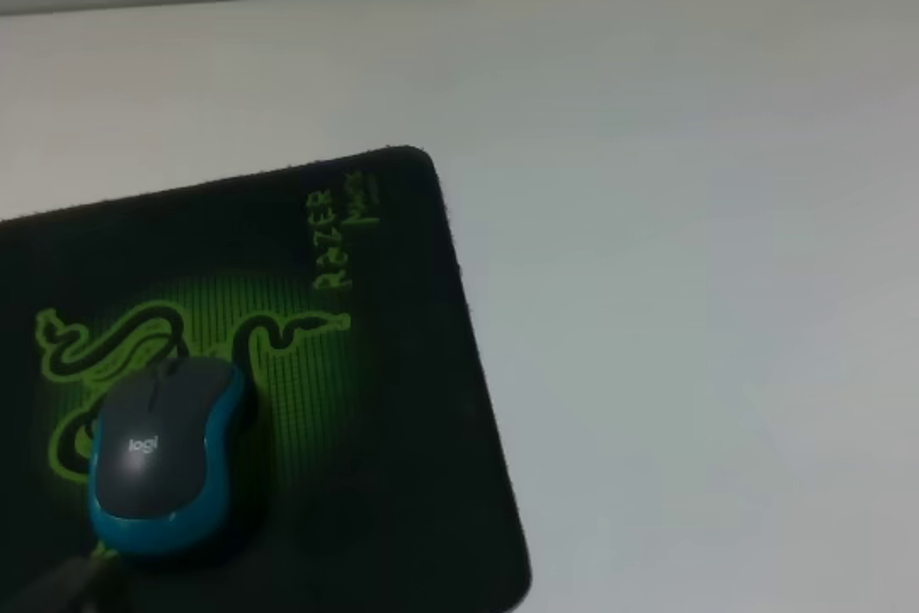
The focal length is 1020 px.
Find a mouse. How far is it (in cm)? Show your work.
Pixel: (165, 424)
Endpoints: (95, 447), (228, 462)
Span in the image = sqrt((228 - 95)**2 + (462 - 447)**2) = 134 px
True span ~ 5.2 cm
Depth = focal length * true span / span in the image = 1020 * 5.2 / 134 = 39.6 cm
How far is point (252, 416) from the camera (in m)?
0.44
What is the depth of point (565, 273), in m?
0.48
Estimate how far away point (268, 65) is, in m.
0.60
